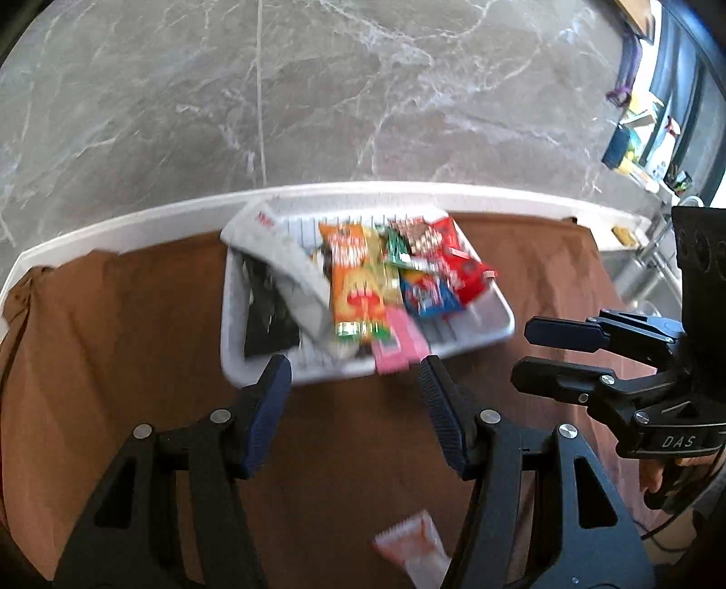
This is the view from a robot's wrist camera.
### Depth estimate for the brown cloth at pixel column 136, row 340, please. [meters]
0.219 meters

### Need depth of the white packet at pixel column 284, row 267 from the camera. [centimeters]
22.4 centimeters

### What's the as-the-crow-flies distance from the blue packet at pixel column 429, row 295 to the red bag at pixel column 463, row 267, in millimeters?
58 millimeters

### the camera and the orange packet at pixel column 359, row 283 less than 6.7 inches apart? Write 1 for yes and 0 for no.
0

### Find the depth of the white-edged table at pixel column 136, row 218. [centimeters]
25.7 centimeters

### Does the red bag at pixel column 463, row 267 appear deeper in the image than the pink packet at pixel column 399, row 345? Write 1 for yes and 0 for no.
1

